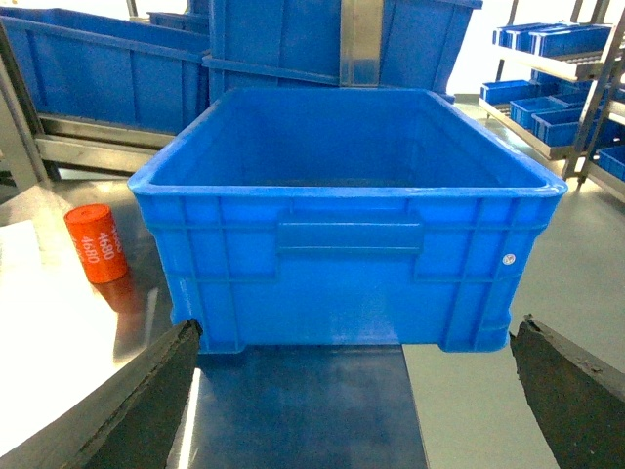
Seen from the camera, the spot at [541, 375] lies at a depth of 0.088 m.
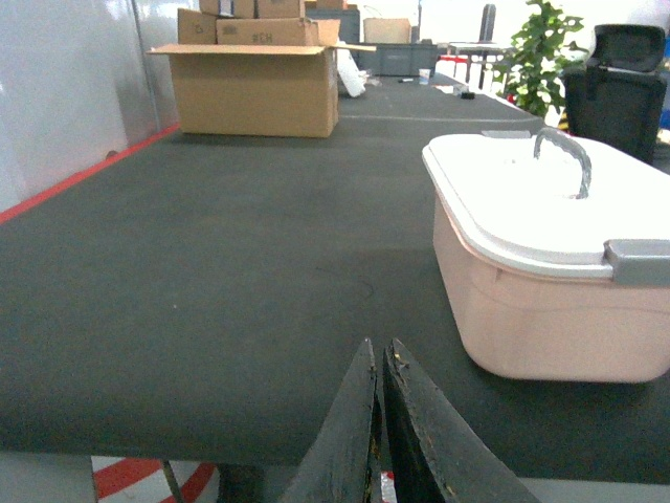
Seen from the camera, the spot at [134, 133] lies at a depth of 1.177 m.
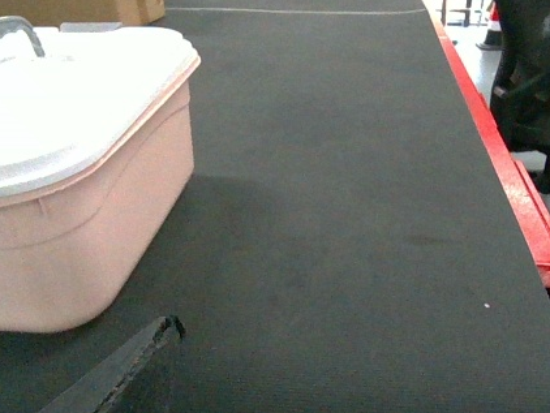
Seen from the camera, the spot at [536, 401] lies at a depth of 0.338 m.
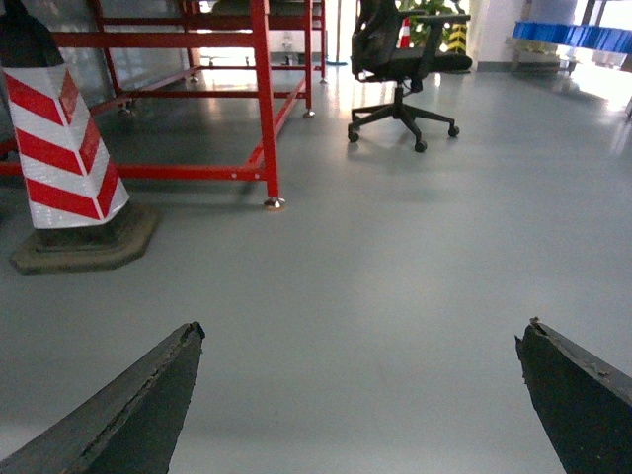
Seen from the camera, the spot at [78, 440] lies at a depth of 0.065 m.
